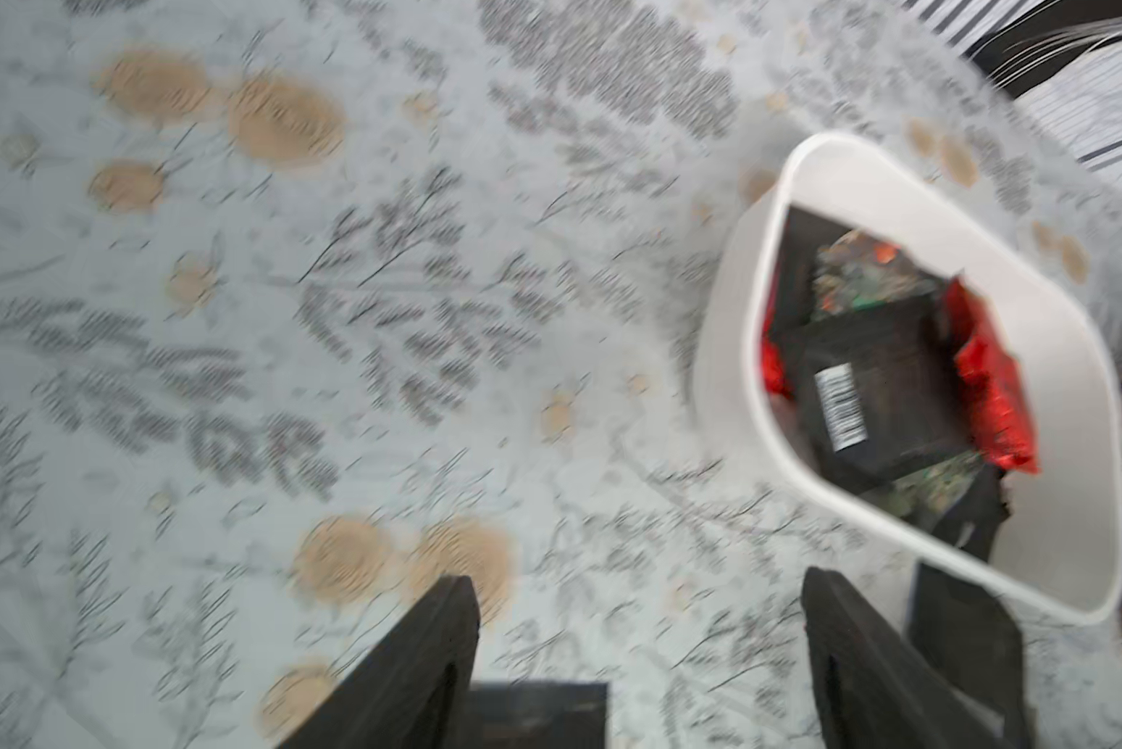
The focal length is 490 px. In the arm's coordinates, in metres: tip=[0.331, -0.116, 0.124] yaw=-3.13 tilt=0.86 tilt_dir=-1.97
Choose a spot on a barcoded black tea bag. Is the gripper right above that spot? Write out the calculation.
Barcoded black tea bag: at (871, 373)
Going straight down, the gripper lands at: (509, 536)
Gap right in the image ≈ 0.162 m
Gap up in the image ≈ 0.067 m
Image right, in the arm's axes = (cos(yaw), sin(yaw)) = (cos(-3.13), sin(-3.13)) = (-1.000, -0.012)
Image up, in the arm's axes = (-sin(yaw), cos(yaw)) = (0.012, -1.000)
Move = gap right × image right + gap up × image up = 0.162 × (-1.000, -0.012) + 0.067 × (0.012, -1.000) = (-0.161, -0.069) m
New position = tip + move = (0.331, -0.116) + (-0.161, -0.069) = (0.170, -0.185) m
Distance to move = √((-0.161)² + (-0.069)²) = 0.175 m
Lined up (within 0.02 m)? 0.175 ≥ 0.02, so no
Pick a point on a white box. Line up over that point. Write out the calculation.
White box: at (1059, 563)
Going straight down, the gripper lands at: (509, 536)
Gap right in the image ≈ 0.279 m
Gap up in the image ≈ -0.019 m
Image right, in the arm's axes = (cos(yaw), sin(yaw)) = (cos(-3.13), sin(-3.13)) = (-1.000, -0.012)
Image up, in the arm's axes = (-sin(yaw), cos(yaw)) = (0.012, -1.000)
Move = gap right × image right + gap up × image up = 0.279 × (-1.000, -0.012) + (-0.019) × (0.012, -1.000) = (-0.279, 0.016) m
New position = tip + move = (0.331, -0.116) + (-0.279, 0.016) = (0.052, -0.100) m
Distance to move = √((-0.279)² + 0.016²) = 0.279 m
Lined up before the move (within 0.02 m)? 0.279 ≥ 0.02, so no
